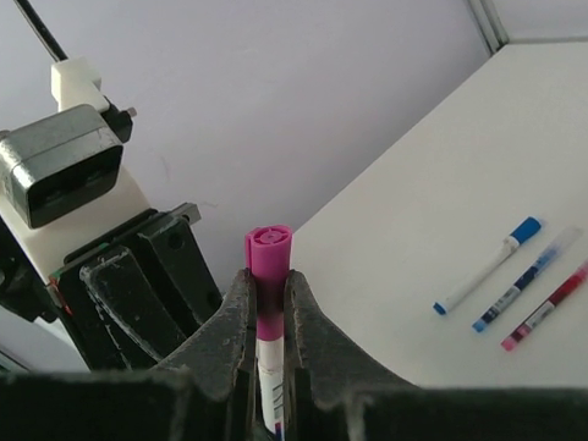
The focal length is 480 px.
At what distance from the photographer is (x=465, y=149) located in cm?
70.2

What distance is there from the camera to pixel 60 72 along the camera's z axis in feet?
0.653

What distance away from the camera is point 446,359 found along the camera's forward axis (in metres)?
0.466

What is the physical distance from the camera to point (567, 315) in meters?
0.427

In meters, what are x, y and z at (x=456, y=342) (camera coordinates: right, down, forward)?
(0.160, 0.120, 0.473)

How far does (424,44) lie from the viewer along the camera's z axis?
2.857 ft

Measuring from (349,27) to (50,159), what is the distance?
733mm

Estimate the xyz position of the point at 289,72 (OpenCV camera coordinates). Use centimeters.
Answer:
(-0.9, -24.8, 80.0)

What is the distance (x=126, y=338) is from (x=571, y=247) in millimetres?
440

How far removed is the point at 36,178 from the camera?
0.541ft

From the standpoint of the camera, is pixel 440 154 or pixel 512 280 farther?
pixel 440 154

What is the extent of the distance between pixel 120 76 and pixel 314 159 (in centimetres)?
35.3

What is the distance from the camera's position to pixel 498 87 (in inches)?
30.49

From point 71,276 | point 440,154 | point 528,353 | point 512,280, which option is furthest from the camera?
point 440,154

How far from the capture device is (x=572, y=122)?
1.992 feet

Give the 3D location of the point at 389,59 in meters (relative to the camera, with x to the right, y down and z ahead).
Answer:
(0.169, -0.288, 0.856)

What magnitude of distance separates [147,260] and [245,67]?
2.020 ft

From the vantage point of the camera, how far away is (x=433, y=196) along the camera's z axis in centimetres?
66.6

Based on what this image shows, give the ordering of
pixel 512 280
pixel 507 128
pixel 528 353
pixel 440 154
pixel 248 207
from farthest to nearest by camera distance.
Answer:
pixel 248 207
pixel 440 154
pixel 507 128
pixel 512 280
pixel 528 353

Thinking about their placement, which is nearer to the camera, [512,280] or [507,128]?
[512,280]

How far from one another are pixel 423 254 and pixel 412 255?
1.5cm

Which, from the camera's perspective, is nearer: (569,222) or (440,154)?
(569,222)

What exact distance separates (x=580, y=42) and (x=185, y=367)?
2.804ft
